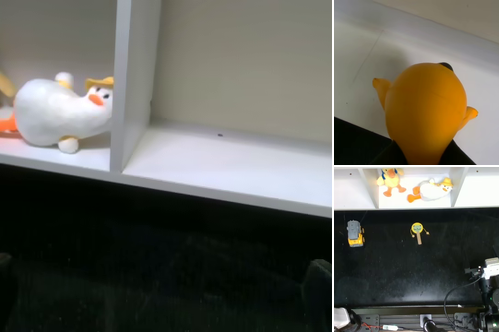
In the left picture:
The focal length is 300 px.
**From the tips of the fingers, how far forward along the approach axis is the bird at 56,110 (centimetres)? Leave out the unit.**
24.4

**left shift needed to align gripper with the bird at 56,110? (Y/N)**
Y

